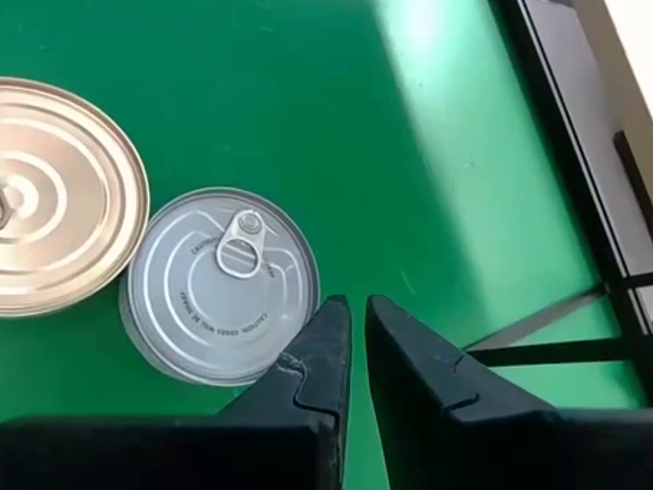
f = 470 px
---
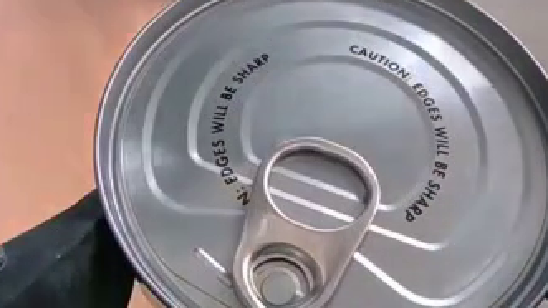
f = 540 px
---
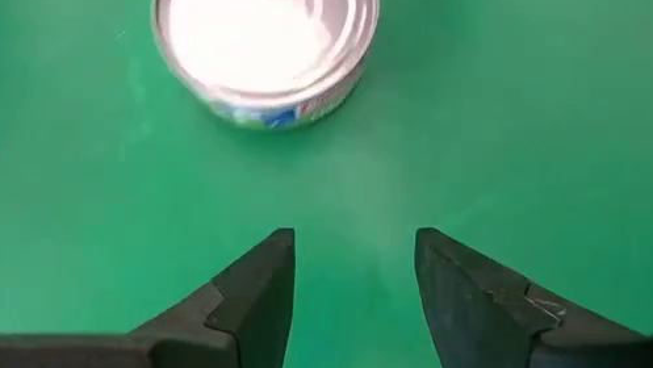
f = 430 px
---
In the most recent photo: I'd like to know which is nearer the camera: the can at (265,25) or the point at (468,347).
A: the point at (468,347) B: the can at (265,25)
A
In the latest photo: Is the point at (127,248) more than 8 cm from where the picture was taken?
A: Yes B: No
A
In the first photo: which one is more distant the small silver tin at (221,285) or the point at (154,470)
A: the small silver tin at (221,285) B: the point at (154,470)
A
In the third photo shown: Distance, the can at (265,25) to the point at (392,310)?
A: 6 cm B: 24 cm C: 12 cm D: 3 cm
C
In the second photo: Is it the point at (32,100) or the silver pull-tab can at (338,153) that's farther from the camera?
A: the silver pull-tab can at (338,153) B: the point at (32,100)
B
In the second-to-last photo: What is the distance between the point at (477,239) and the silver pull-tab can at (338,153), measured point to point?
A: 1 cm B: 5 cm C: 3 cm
C
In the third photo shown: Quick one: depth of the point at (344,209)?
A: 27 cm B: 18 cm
B
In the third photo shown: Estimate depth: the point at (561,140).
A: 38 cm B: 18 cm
B
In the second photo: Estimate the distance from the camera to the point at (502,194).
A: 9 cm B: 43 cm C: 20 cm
A
